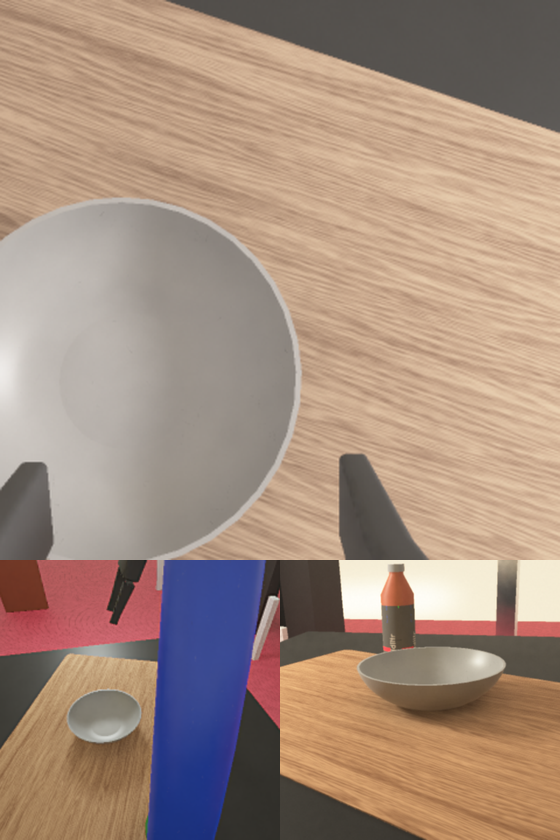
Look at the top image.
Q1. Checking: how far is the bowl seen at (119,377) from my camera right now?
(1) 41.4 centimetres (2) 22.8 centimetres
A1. (1)

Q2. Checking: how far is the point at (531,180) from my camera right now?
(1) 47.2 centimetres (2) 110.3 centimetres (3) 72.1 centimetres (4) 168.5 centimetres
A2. (1)

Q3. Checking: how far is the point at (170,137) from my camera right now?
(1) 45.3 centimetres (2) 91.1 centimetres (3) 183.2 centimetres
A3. (1)

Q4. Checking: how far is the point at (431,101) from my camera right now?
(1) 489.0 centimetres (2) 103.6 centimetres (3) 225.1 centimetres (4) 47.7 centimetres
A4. (4)

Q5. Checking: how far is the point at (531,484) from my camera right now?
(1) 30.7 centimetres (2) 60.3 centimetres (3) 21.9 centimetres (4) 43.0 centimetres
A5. (4)

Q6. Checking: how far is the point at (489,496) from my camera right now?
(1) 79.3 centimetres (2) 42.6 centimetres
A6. (2)

